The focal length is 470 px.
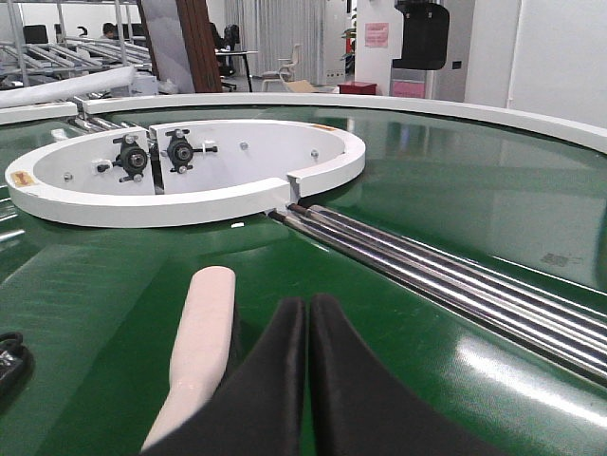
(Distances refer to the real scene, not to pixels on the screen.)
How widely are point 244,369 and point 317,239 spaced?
20.51 inches

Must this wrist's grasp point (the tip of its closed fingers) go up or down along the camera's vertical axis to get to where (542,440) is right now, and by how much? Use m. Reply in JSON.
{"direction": "down", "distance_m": 0.116}

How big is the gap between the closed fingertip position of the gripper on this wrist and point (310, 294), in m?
0.356

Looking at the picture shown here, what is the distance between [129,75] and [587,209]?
1717mm

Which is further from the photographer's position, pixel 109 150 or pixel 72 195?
pixel 109 150

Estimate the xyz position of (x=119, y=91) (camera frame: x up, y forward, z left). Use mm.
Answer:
(493, 1956, 766)

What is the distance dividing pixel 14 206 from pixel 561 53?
3.239 m

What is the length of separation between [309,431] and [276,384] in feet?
0.860

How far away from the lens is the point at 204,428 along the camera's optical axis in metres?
0.064

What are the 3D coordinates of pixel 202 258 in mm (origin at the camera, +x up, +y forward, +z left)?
(-56, 548, 119)

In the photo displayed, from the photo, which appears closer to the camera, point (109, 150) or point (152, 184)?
point (109, 150)

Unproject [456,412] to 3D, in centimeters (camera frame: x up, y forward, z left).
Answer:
(-13.9, 32.5, -10.4)

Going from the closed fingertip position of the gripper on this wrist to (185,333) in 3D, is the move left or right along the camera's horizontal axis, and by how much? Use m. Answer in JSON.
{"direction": "left", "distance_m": 0.081}

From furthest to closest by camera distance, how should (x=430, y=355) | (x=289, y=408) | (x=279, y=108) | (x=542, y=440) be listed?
(x=279, y=108)
(x=430, y=355)
(x=542, y=440)
(x=289, y=408)

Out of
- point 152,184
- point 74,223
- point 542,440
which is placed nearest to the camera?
point 542,440

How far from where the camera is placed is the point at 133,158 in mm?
1035

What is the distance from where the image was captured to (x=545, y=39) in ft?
10.043

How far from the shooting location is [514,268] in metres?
0.521

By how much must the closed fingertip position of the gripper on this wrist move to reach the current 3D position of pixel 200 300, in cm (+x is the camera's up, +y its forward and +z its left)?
(-3.8, 23.8, 7.9)

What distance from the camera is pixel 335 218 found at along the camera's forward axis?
659 millimetres

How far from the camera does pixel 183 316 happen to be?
0.347 m

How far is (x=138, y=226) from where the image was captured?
2.039 ft

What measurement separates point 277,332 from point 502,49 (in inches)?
143.87

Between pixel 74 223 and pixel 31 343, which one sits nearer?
pixel 31 343

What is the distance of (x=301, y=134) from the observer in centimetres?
109.6

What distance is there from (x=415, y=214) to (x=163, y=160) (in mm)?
668

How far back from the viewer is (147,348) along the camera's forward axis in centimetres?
39.8
